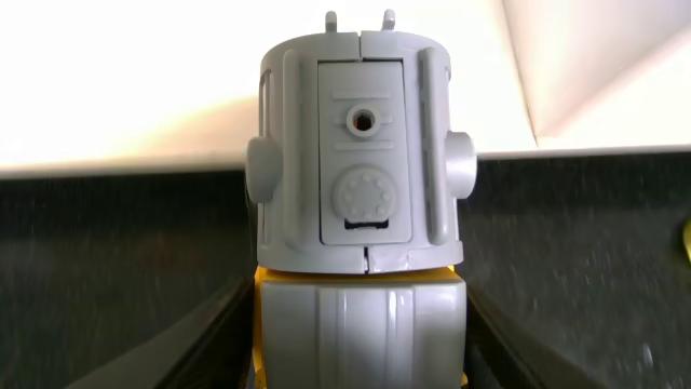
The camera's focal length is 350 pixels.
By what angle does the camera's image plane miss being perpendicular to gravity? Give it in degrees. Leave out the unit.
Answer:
17
